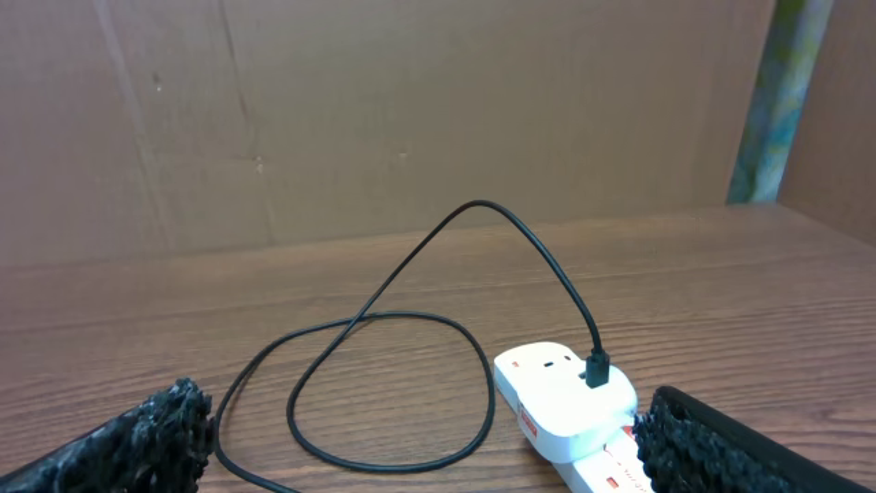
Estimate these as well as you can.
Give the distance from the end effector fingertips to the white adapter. roughly 19.4 cm
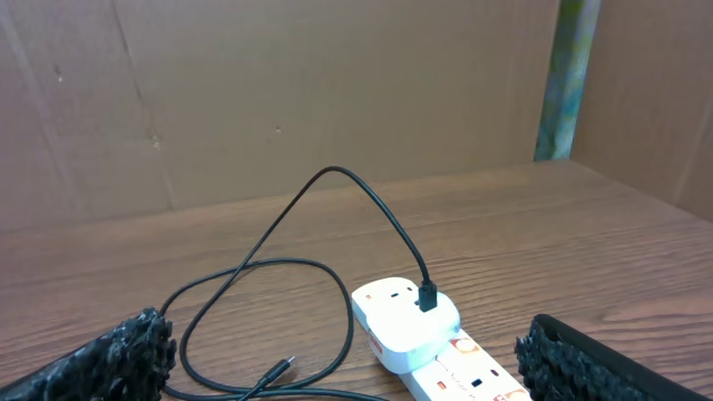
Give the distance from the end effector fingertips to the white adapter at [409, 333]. roughly 18.6 cm
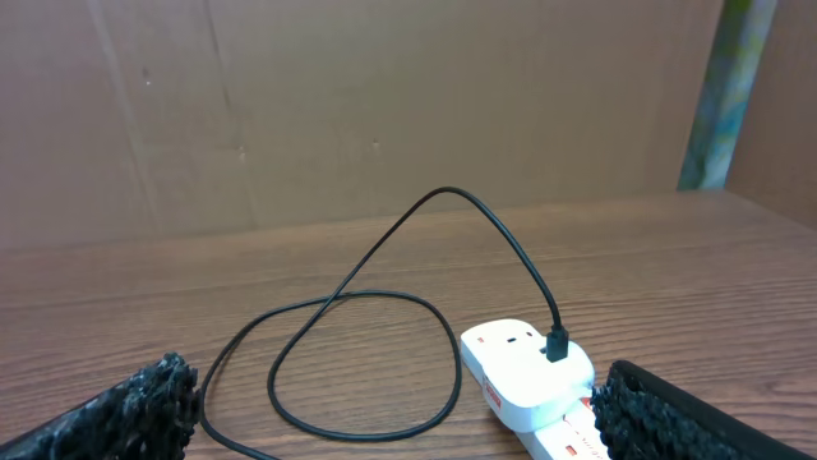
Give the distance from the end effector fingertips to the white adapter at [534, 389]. roughly 19.4 cm
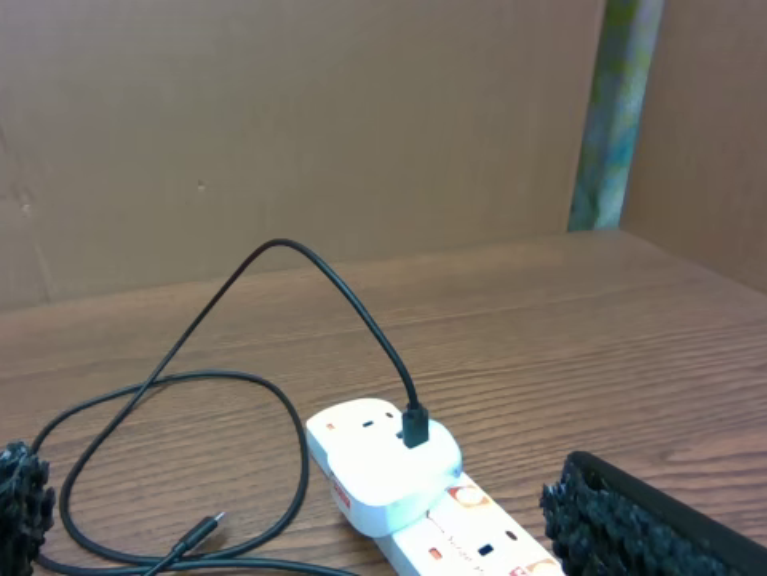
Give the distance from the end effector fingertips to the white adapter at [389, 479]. roughly 18.4 cm
